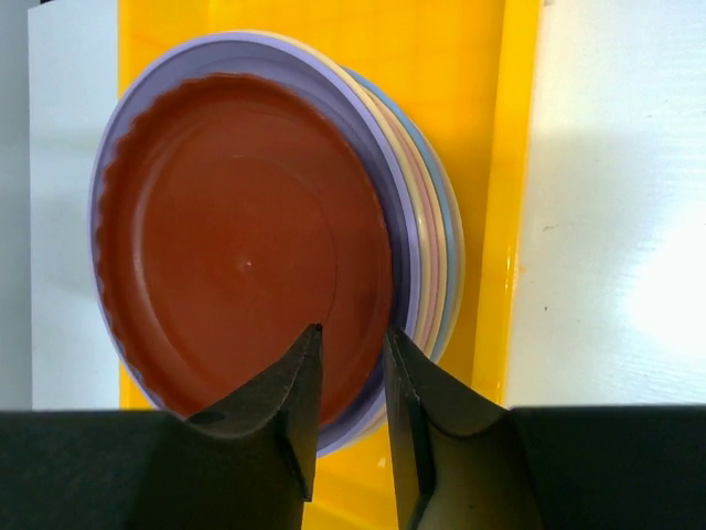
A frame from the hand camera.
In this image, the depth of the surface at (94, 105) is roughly 391 mm.
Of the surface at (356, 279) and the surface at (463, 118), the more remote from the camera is the surface at (463, 118).
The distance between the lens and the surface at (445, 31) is 222 mm.
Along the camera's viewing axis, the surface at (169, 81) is 202 mm out.
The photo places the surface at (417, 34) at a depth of 230 mm.
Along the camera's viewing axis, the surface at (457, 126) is 222 mm out.
